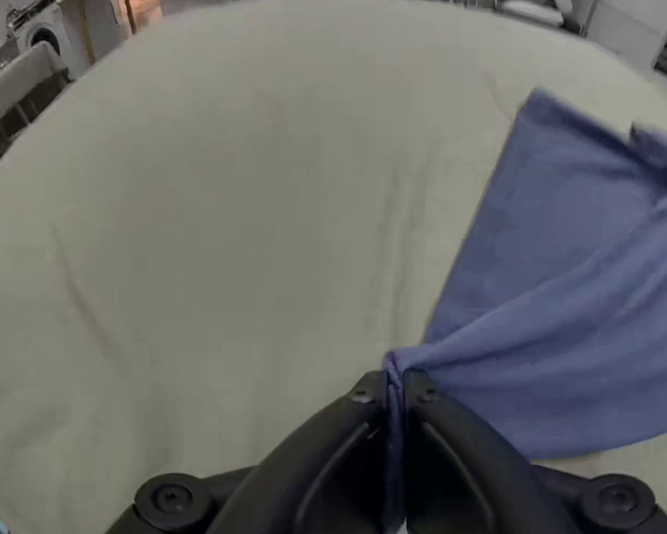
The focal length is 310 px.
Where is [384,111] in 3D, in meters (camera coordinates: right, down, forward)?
(0.047, -0.157, 0.282)

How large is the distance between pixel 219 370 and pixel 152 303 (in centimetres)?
7.0

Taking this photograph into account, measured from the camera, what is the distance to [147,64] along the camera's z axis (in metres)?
0.458

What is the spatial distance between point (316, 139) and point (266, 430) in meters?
0.229

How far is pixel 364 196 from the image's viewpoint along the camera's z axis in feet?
0.724

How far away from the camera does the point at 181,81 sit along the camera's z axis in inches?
14.70

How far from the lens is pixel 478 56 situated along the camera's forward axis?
0.380m

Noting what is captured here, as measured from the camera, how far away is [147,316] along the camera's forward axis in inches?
7.19

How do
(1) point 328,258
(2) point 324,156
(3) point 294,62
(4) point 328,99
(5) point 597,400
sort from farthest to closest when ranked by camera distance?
(3) point 294,62 → (4) point 328,99 → (2) point 324,156 → (1) point 328,258 → (5) point 597,400

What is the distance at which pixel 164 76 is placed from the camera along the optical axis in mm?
398

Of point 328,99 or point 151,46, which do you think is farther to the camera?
point 151,46

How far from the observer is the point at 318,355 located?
16.4 cm

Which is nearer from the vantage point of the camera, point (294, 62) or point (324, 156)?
point (324, 156)

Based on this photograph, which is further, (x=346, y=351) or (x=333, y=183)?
(x=333, y=183)

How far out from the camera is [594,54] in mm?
496

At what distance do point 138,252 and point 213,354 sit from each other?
108mm

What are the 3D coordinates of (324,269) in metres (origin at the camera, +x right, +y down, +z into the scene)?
(-0.006, 0.002, 0.191)

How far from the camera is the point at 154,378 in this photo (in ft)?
0.529

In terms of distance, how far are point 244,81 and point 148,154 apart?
16.0 centimetres

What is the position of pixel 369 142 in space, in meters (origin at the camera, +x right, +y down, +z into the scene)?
(0.029, -0.109, 0.254)

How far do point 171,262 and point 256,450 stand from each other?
0.135 metres

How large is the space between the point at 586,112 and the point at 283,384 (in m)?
0.491

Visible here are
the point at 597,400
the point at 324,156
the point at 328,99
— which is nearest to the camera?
the point at 597,400
